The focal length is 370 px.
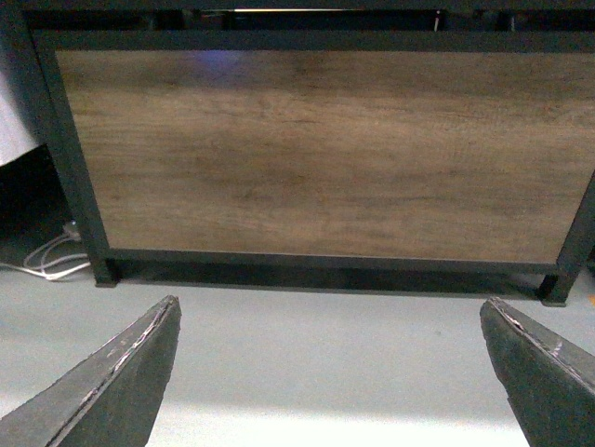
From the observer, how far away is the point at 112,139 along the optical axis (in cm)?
67.3

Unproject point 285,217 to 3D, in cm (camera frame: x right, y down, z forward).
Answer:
(-2.4, -2.1, 74.1)

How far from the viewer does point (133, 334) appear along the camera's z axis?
80 millimetres

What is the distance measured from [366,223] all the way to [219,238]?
0.306 metres

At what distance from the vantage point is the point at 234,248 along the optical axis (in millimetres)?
791

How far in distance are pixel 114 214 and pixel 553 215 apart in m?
0.875

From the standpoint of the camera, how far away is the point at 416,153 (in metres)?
0.653

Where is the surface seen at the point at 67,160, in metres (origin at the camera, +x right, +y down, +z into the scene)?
(-0.441, -0.129, 0.702)

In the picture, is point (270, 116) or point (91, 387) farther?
point (270, 116)

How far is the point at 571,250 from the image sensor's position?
2.443 feet

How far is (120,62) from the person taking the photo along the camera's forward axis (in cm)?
60.4

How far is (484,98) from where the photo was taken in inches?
23.64

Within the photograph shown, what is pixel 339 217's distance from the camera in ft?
2.406

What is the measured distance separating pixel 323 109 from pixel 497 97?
0.284 metres

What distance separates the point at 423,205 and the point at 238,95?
15.51 inches

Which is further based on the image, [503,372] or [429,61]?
[429,61]

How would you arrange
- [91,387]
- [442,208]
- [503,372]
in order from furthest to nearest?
[442,208] > [503,372] > [91,387]
